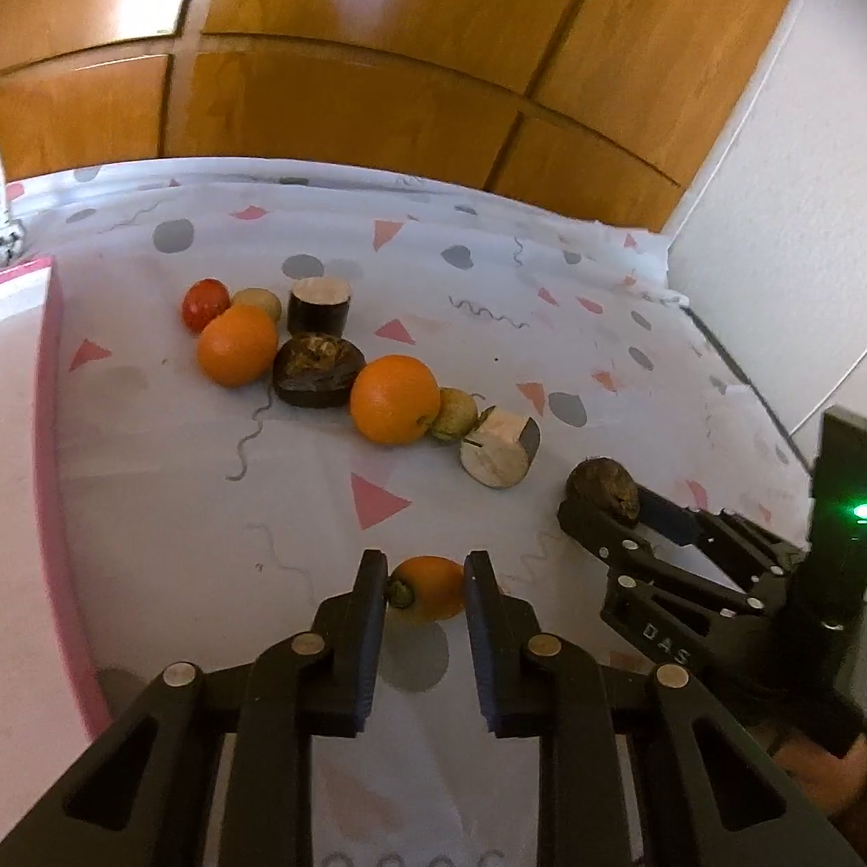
Would nudging the camera rightward bring the tomato at 205,300 closer to the middle of the view? Return JSON. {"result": "no"}
After swapping the tomato at 205,300 with the big orange at 393,397, is the big orange at 393,397 on the right or left side of the tomato at 205,300, as seen by the camera? Return JSON. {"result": "left"}
